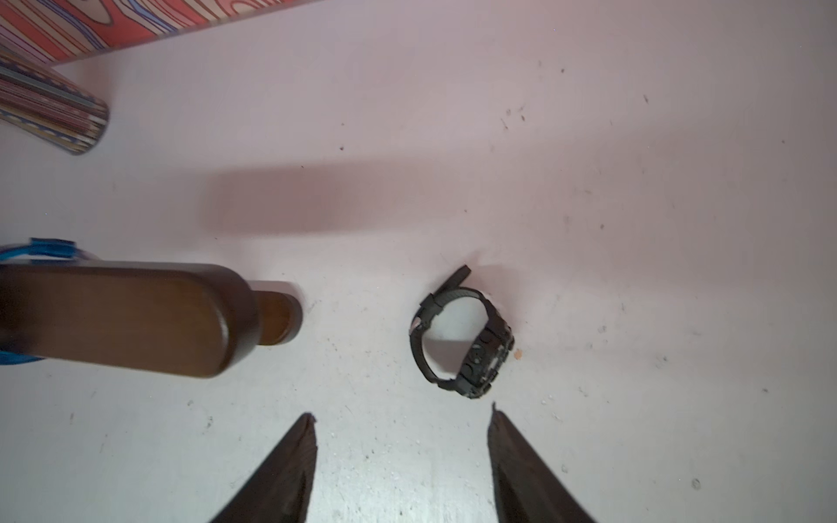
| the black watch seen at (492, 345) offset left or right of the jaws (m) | right: 0.057 |
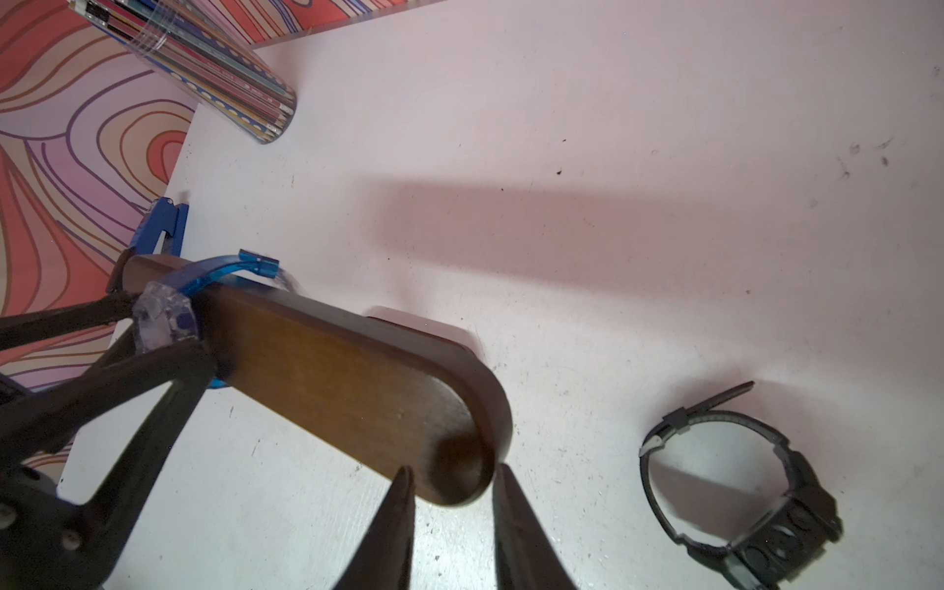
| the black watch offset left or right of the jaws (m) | right: 0.131 |
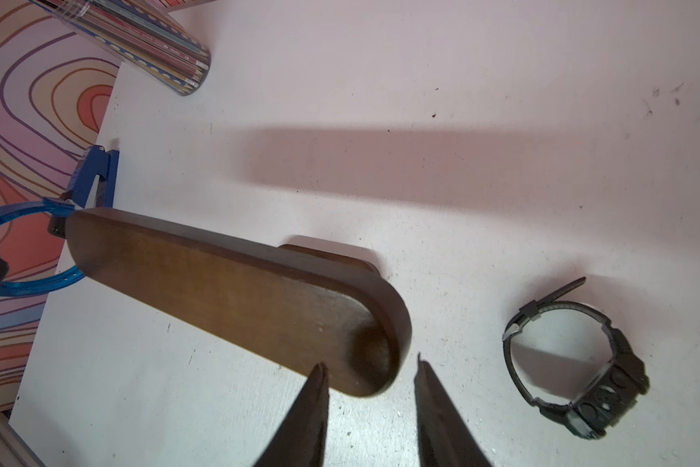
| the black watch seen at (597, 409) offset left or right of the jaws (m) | right: 0.125 |
